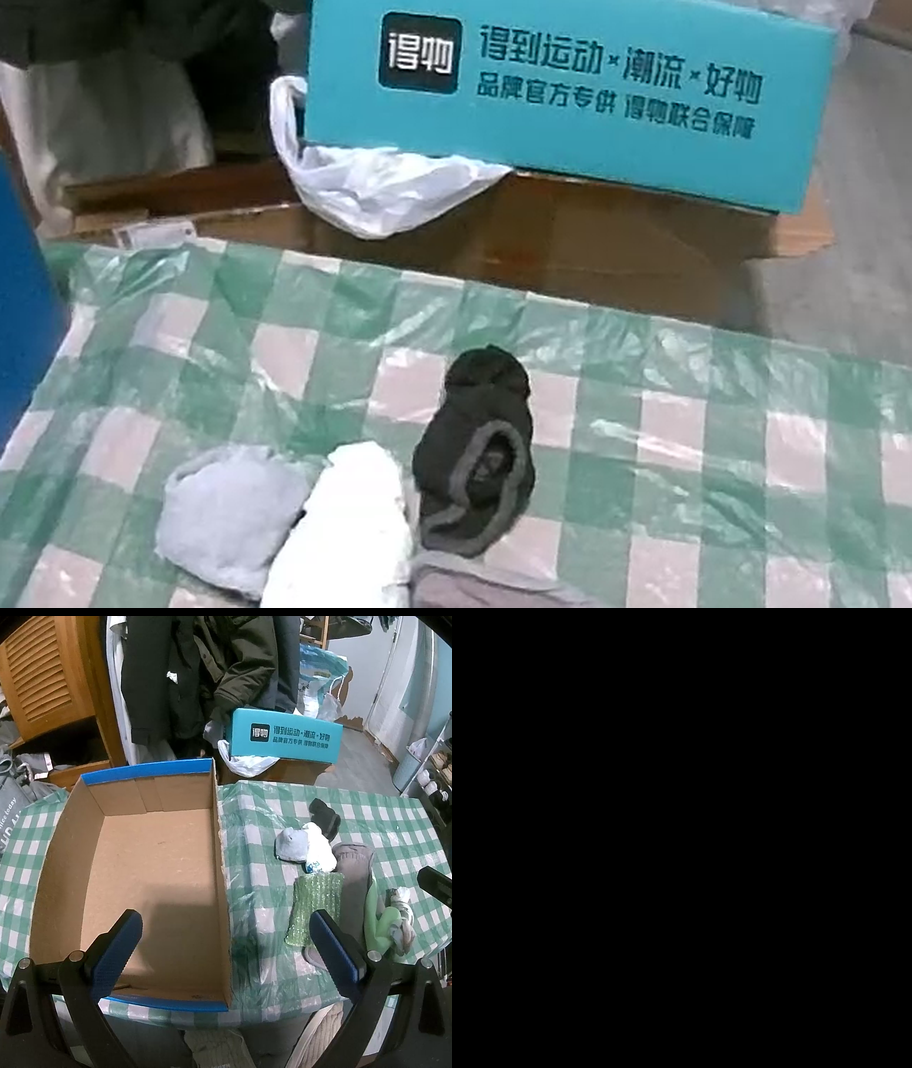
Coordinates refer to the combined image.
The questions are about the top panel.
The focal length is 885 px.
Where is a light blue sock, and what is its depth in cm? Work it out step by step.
Location: (234, 521)
Opposite edges: (169, 479), (286, 537)
Size in pixels = sqrt((286 - 169)^2 + (537 - 479)^2) = 131 px
Actual size ≈ 4.6 cm
Depth = focal length * actual size / size in pixels = 885 * 4.6 / 131 = 31.1 cm
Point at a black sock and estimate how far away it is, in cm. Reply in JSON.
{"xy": [477, 450], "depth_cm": 32.1}
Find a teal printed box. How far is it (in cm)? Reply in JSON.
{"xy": [570, 85], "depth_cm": 52.1}
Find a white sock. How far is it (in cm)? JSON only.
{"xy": [342, 556], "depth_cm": 30.6}
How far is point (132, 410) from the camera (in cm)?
36.7
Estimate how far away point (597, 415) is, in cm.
37.8
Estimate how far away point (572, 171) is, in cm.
55.5
